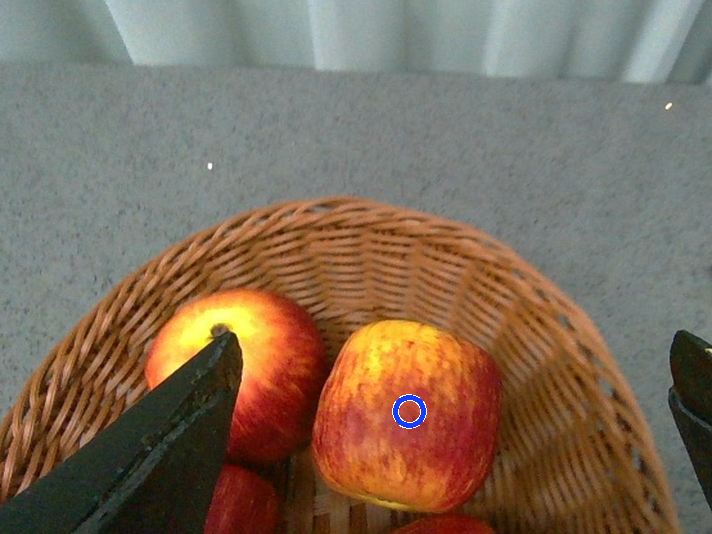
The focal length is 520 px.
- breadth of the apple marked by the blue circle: 67 millimetres
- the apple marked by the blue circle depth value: 175 millimetres
